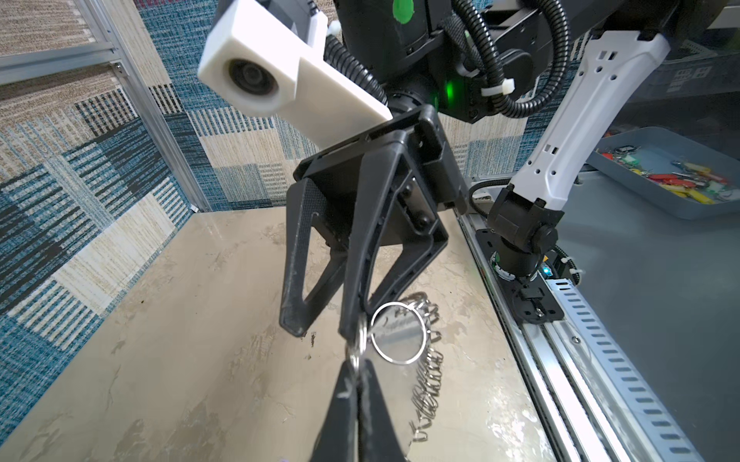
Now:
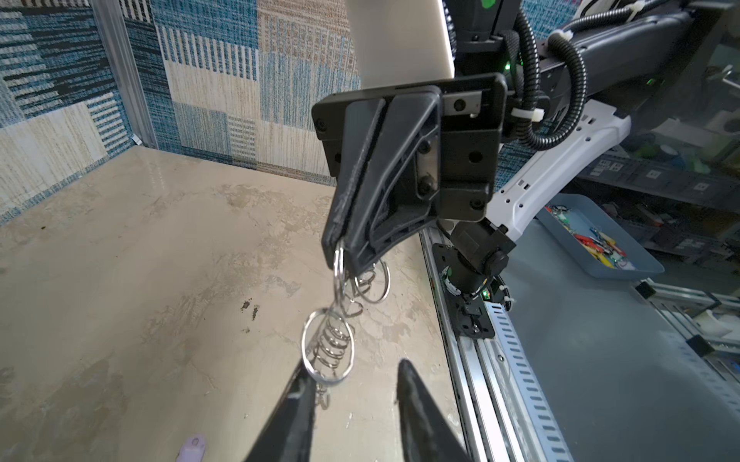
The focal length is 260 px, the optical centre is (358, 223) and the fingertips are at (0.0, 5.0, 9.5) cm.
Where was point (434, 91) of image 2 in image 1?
[396, 140]
